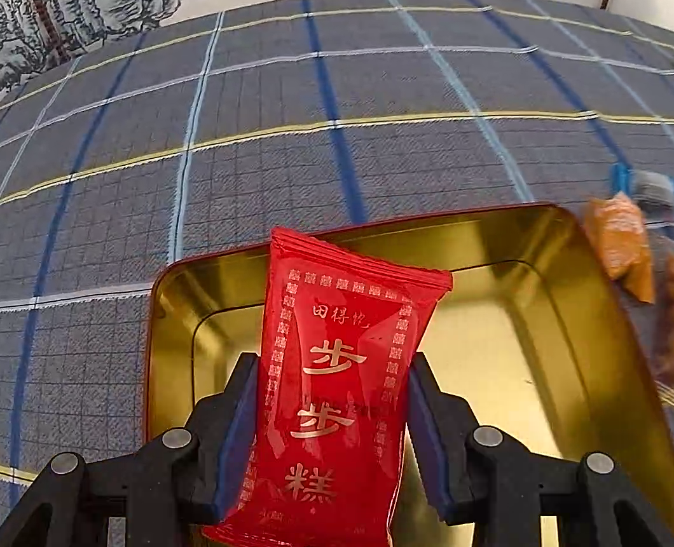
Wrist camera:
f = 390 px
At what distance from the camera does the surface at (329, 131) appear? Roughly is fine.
From where the picture was taken, the surface at (329, 131) is about 25 centimeters away.
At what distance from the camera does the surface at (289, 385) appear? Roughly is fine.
From where the picture was taken, the surface at (289, 385) is about 10 centimeters away.
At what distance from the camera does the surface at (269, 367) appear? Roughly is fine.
From where the picture was taken, the surface at (269, 367) is about 10 centimeters away.
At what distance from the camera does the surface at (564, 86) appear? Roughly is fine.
From where the picture was taken, the surface at (564, 86) is about 28 centimeters away.
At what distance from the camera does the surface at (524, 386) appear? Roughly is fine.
From where the picture was taken, the surface at (524, 386) is about 16 centimeters away.
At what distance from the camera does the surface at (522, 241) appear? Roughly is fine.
From where the picture was taken, the surface at (522, 241) is about 17 centimeters away.
